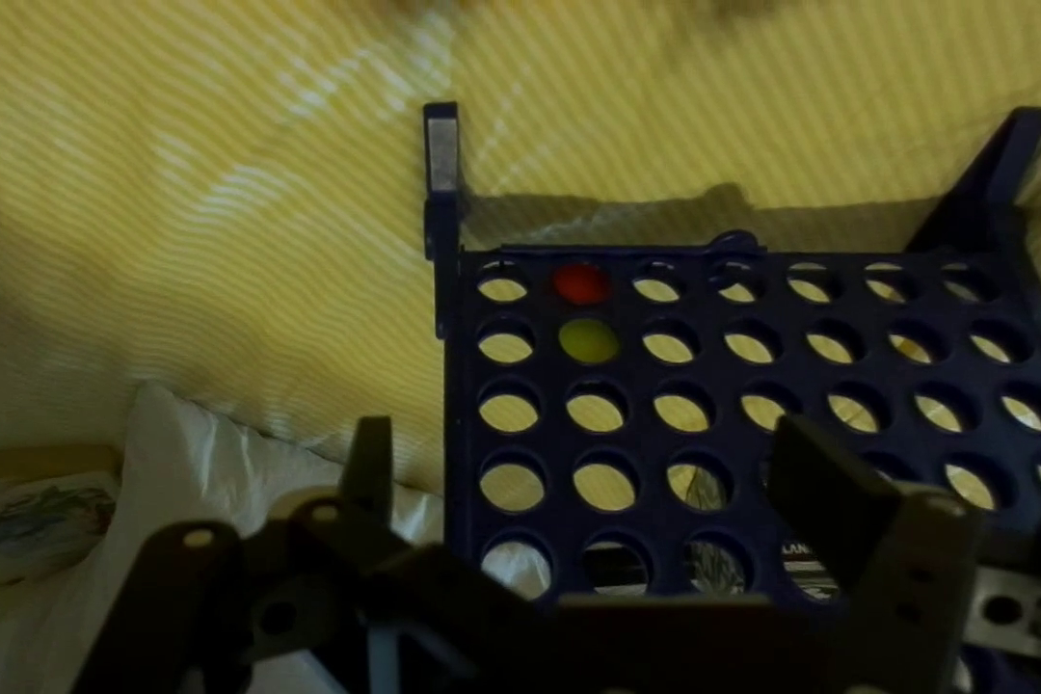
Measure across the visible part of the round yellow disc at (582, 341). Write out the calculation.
Physical span ~ 2.4 cm
Endpoints: (559, 341), (618, 341)
Span in pixels = 618 - 559 = 59 px
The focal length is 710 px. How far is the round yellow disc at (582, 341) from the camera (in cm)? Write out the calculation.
Distance = focal length * physical span / span in pixels = 710 * 2.4 / 59 = 28.9 cm
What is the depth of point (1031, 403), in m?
0.282
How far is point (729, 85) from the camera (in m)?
0.291
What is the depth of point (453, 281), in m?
0.305
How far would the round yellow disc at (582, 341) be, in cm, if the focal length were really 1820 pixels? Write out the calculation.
Distance = focal length * physical span / span in pixels = 1820 * 2.4 / 59 = 74.0 cm
